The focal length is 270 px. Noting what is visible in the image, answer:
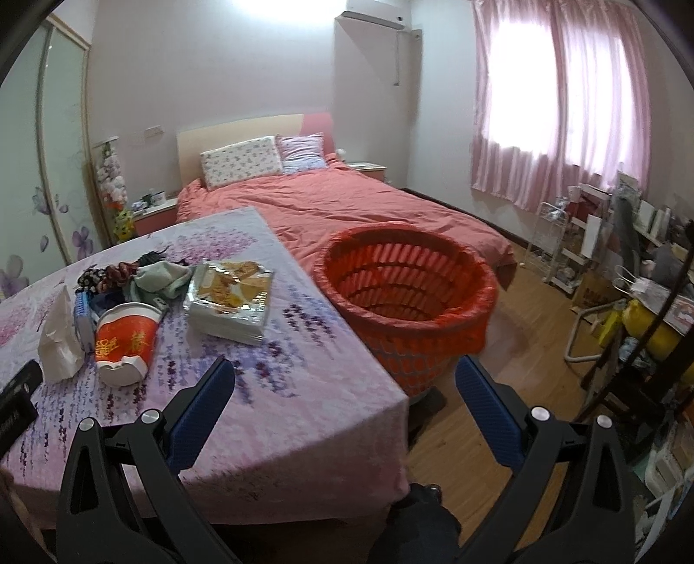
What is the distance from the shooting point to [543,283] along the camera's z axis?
160.5 cm

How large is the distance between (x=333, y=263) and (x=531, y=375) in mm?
1141

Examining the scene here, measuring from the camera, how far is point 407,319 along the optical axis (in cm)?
57.7

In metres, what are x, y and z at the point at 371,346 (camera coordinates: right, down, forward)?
(0.030, 0.076, 0.312)

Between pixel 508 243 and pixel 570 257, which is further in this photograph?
pixel 570 257

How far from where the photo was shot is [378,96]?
7.967ft

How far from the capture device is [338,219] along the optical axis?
122.9 cm

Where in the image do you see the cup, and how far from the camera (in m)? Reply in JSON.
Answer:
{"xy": [126, 341], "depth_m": 0.192}

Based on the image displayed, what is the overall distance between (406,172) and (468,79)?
1.47m

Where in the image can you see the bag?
(59,339)

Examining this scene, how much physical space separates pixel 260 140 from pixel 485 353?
2.25 m

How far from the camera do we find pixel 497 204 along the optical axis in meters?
2.23

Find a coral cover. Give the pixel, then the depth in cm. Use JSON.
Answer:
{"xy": [347, 204], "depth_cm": 142.4}

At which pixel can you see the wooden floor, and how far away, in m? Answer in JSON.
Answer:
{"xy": [512, 347], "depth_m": 1.140}

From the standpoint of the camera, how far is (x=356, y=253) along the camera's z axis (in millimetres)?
490

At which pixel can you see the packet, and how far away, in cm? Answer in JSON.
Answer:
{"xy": [230, 302], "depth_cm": 26.6}

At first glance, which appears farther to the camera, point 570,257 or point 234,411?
point 570,257

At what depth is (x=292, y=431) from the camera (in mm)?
173

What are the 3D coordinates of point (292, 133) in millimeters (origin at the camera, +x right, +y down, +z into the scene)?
(-493, -1367, 2150)

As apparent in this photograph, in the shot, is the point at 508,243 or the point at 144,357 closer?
the point at 144,357

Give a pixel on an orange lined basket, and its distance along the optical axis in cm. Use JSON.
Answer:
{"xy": [408, 295], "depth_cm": 55.2}

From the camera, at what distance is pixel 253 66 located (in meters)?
1.70

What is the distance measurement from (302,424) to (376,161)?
308.6 cm
